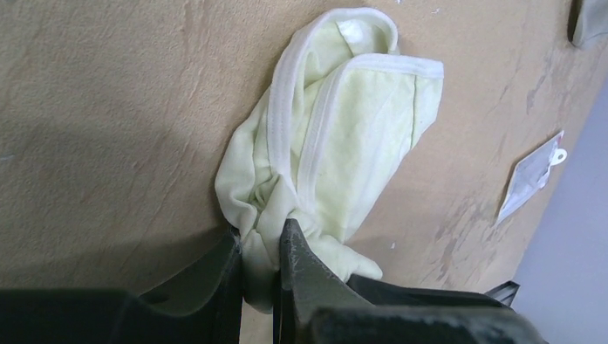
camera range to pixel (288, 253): 11.0 cm
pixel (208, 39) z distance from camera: 11.3 cm
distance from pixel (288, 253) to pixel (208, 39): 6.9 cm
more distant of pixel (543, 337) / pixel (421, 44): pixel (543, 337)
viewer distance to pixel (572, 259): 65.5 cm
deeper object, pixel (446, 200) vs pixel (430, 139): pixel (446, 200)
